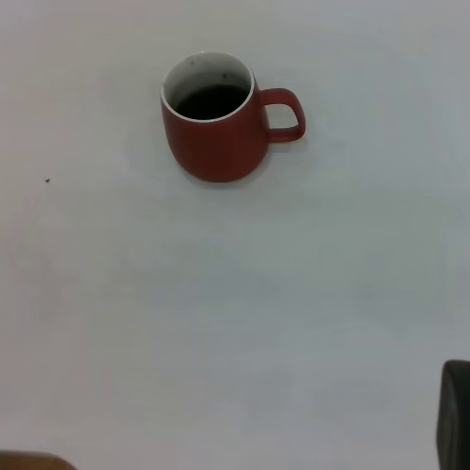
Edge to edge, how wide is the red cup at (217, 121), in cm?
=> About 9.7 cm across.
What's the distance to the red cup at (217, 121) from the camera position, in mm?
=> The red cup at (217, 121) sits about 480 mm away.
